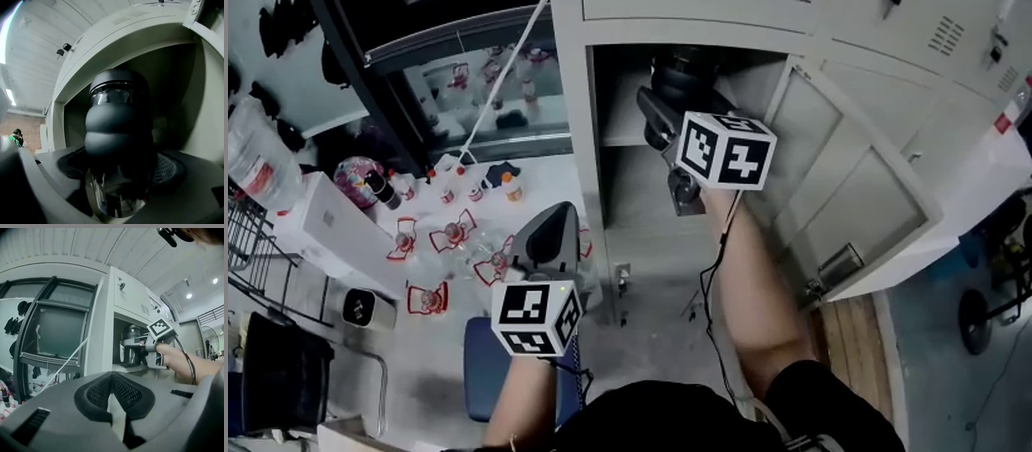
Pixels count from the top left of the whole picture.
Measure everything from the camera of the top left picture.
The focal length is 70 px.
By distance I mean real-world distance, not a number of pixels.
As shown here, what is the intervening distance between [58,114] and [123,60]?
0.165 meters

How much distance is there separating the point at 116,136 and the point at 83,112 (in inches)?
5.49

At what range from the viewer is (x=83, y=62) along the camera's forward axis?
7.9 centimetres

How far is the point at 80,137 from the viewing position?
0.153 m

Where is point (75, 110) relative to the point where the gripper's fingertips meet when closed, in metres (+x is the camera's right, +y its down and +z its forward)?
(-0.101, -0.058, 0.057)

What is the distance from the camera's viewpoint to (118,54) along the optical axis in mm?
64

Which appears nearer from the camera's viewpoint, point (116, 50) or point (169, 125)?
point (116, 50)

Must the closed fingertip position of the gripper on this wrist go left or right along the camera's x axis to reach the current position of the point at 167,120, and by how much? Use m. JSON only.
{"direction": "right", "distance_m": 0.305}

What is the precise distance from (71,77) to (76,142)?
13.6cm

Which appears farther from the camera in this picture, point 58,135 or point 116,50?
point 58,135

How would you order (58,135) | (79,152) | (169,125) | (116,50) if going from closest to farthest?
(116,50)
(79,152)
(58,135)
(169,125)

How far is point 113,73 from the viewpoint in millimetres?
86

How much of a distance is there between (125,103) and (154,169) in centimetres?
11.4

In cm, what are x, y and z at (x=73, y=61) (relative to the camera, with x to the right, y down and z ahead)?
(-8.8, -11.1, 11.8)

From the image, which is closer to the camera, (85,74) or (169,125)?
(85,74)

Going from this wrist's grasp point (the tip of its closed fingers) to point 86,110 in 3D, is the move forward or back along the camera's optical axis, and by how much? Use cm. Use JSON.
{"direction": "forward", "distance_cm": 7.8}

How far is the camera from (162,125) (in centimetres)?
32.9

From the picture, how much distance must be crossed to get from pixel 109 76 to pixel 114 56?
2.7 cm

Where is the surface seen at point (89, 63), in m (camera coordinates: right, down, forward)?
(-0.031, -0.063, 0.075)

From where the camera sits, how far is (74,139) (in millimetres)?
141

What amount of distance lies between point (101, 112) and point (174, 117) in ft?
0.934

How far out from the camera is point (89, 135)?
8.4 centimetres

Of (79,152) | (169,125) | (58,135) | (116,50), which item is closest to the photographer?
(116,50)

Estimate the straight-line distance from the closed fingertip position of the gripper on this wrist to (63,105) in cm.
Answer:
14.5

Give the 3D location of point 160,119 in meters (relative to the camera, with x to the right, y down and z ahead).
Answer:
(0.292, 0.044, 0.337)

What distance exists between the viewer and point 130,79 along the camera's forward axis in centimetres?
8.3

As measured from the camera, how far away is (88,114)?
0.090m
